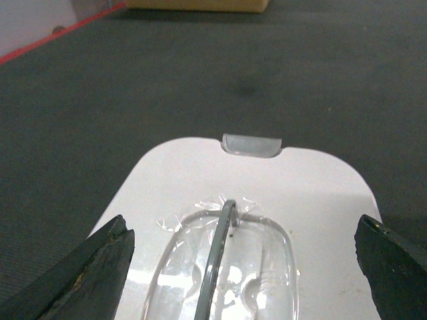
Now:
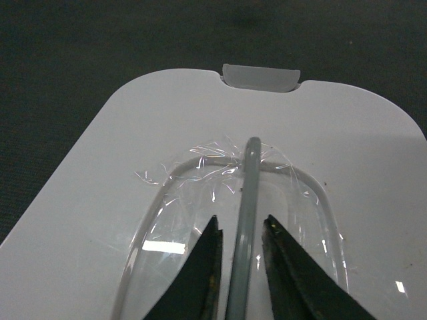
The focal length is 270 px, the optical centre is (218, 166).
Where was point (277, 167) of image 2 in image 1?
[258, 218]
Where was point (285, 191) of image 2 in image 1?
[259, 237]
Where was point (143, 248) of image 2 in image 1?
[160, 277]
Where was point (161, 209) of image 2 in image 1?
[174, 248]
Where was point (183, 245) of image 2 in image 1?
[187, 274]
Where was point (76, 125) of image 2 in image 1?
[112, 181]
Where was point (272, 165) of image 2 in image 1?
[254, 217]
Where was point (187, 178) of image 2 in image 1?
[193, 226]
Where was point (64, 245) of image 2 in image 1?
hidden
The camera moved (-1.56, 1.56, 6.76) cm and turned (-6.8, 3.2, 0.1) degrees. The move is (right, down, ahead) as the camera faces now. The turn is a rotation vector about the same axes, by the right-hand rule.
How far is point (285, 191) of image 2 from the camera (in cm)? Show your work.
Same point in image 1: (259, 237)
Lens distortion: small
Without the rotation = (259, 237) rotated by (6.8, -3.2, -0.1) degrees = (243, 203)
Shift in x = 243 - 285 = -42 px
Pixels from centre = 243 - 218 = 25 px
Depth = (focal length * move right - pixels from centre * move ahead) / shift = (270 * (-1.56) - 25 * 6.76) / (-42) = (-421.2 - 169) / (-42) = -590.2 / (-42) = 14.1 cm
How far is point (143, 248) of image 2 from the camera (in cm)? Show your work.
Same point in image 1: (160, 277)
Lens distortion: small
Without the rotation = (160, 277) rotated by (6.8, -3.2, -0.1) degrees = (147, 242)
Shift in y = 242 - 248 = -6 px, too small to triangulate
Depth by eye ~ 12.5 cm
